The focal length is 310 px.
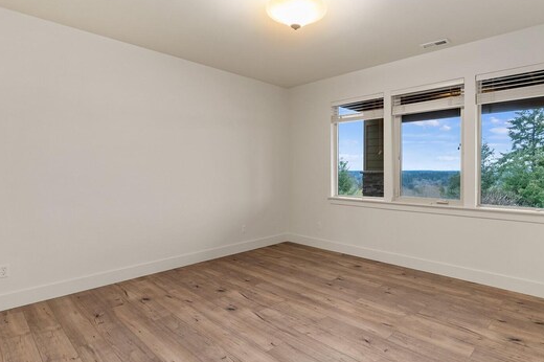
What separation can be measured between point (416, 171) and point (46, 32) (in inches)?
171

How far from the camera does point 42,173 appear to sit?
3118mm

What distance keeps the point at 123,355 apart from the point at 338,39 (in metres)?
3.38

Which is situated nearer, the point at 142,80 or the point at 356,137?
the point at 142,80

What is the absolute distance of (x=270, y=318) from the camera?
106 inches

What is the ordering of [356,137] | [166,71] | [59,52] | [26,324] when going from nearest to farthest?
1. [26,324]
2. [59,52]
3. [166,71]
4. [356,137]

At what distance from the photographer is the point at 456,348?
2128 mm

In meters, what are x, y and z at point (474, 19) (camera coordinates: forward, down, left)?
(2.82, -1.50, -1.88)

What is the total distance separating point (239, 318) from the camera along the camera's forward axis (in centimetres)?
269

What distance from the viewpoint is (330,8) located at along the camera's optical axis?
8.85 ft

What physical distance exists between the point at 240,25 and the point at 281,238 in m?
3.44

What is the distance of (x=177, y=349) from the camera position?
2.23 metres

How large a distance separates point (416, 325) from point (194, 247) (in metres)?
2.86

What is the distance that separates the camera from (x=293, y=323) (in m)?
2.58

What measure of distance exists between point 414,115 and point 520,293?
2.31m

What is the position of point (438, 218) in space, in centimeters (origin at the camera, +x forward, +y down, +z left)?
(366, 45, -200)

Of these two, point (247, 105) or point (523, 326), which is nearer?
point (523, 326)

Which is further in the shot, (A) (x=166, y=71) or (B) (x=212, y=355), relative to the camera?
(A) (x=166, y=71)

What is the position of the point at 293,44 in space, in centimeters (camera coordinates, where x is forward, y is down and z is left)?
(350, -152, -25)

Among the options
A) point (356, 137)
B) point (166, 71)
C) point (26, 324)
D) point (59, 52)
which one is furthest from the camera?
point (356, 137)

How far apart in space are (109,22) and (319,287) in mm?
3386

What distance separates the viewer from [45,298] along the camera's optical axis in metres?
3.13

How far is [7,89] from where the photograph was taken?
2.95 m
